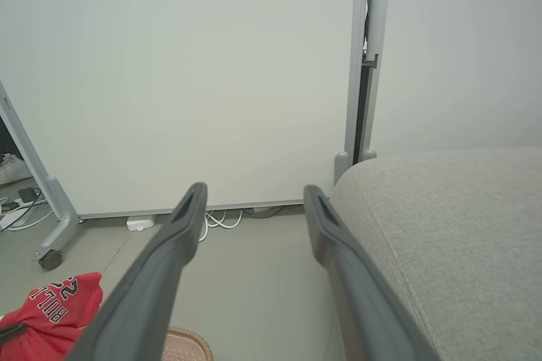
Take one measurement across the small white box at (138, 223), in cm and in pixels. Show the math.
Actual span ≈ 9.7 cm
Edge pixels: (126, 224), (154, 222)
Span in the image = sqrt((154 - 126)^2 + (224 - 222)^2) = 28 px
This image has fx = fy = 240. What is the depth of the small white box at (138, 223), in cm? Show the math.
Distance from the camera = focal length * actual span / span in the image = 240 * 9.7 / 28 = 83.1 cm
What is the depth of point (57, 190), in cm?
81.4
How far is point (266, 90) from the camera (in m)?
0.642
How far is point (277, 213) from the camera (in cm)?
88.8
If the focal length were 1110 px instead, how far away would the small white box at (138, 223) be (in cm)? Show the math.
Distance from the camera = focal length * actual span / span in the image = 1110 * 9.7 / 28 = 384.5 cm
